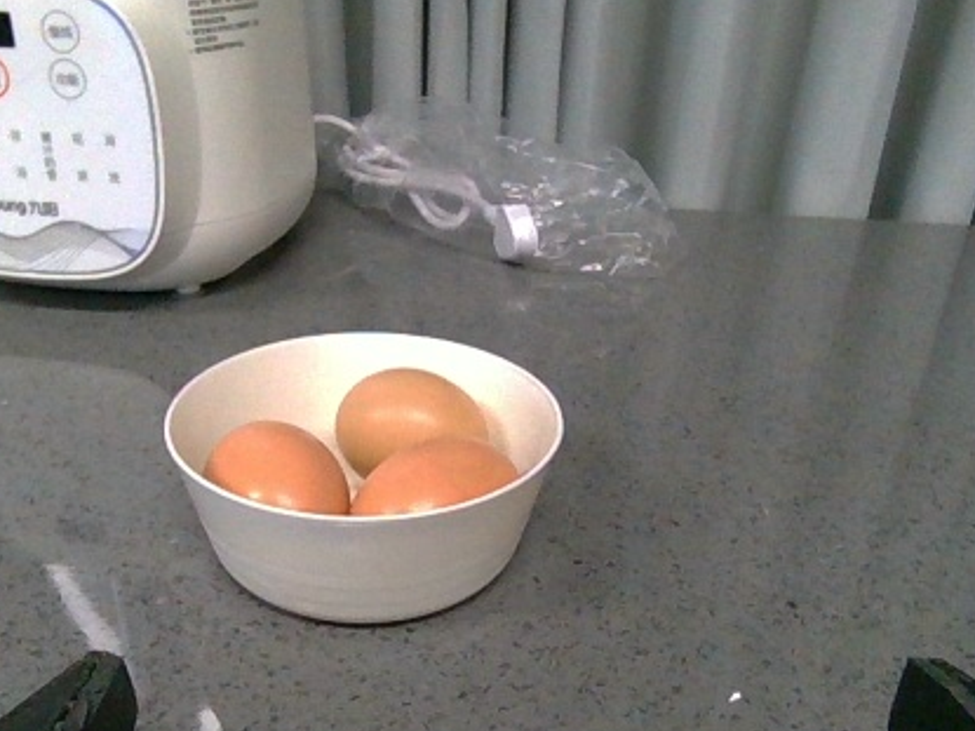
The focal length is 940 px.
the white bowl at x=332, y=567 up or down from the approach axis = down
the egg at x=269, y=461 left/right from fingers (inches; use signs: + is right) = -2
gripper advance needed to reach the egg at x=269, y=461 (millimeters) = 160
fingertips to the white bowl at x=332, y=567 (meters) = 0.15
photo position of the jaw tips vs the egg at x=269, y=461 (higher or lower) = lower
